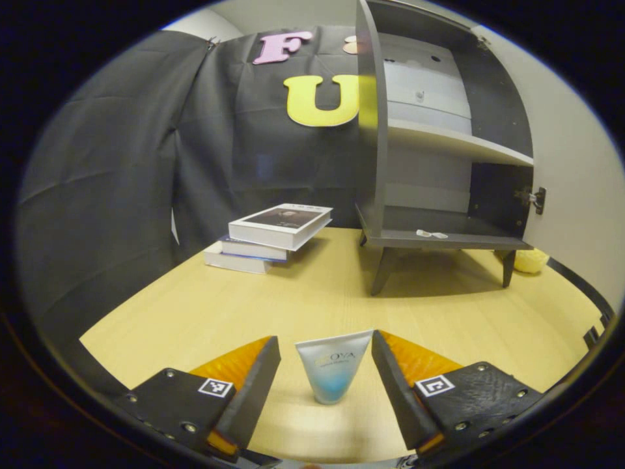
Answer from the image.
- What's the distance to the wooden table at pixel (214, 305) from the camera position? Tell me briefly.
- 33.2 cm.
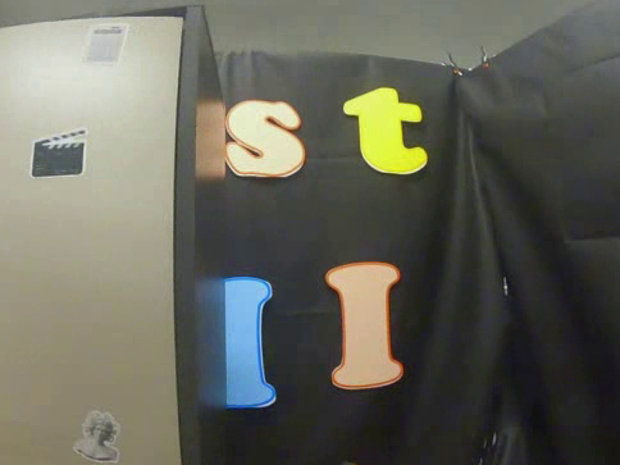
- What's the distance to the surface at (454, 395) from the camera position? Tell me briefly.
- 82.4 cm.
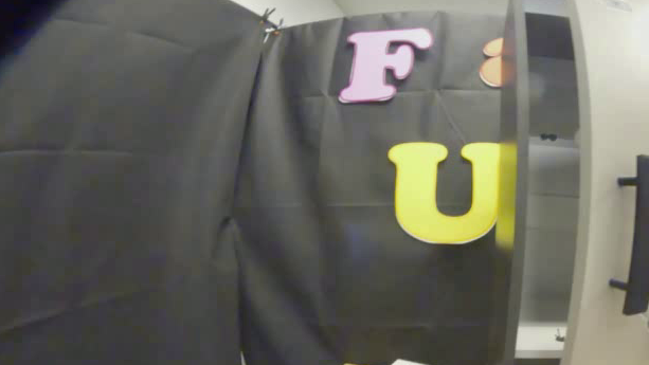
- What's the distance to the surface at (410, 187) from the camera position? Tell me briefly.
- 94.8 cm.
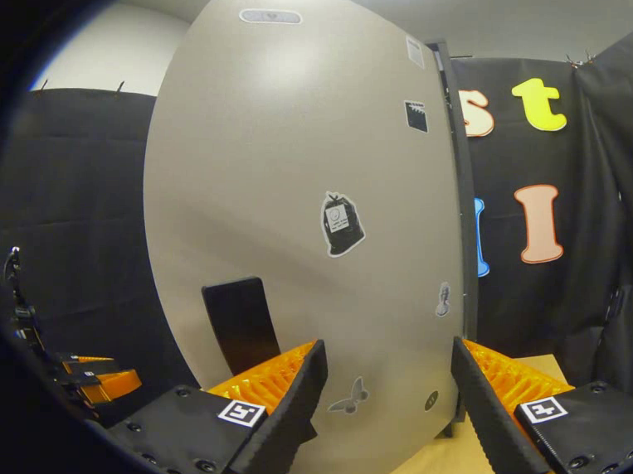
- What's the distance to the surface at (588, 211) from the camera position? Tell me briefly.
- 54.9 cm.
